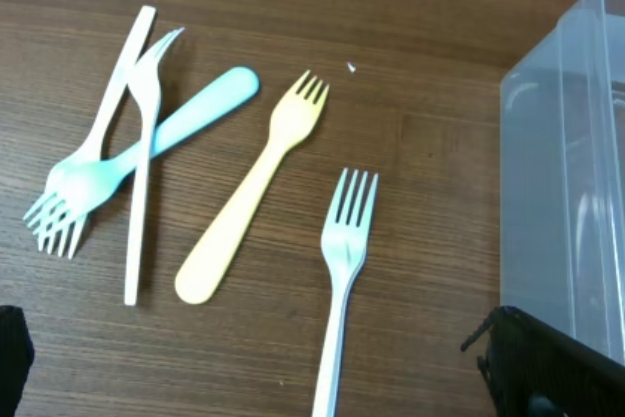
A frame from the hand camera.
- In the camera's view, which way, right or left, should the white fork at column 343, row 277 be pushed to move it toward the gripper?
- left
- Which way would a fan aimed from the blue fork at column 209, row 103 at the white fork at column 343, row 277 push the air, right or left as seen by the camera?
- right
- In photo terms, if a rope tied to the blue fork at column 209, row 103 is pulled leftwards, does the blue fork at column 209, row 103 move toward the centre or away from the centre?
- away from the centre
